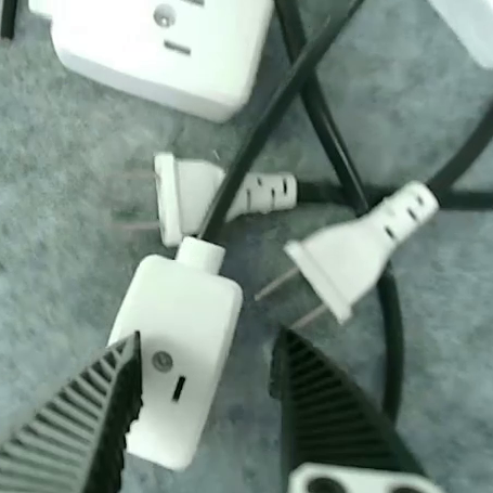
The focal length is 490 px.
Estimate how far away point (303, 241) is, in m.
0.126
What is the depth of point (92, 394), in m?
0.094
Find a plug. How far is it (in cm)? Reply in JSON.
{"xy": [341, 259], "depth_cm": 11.5}
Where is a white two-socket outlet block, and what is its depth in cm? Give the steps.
Position in the image: (183, 54)
Endpoints: (61, 61), (259, 61)
Apparent span = 259 - 61 = 198 px
True span ≈ 4.5 cm
Depth = focal length × true span / apparent span = 490 × 4.5 / 198 = 11.1 cm
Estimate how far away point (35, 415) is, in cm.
8.9
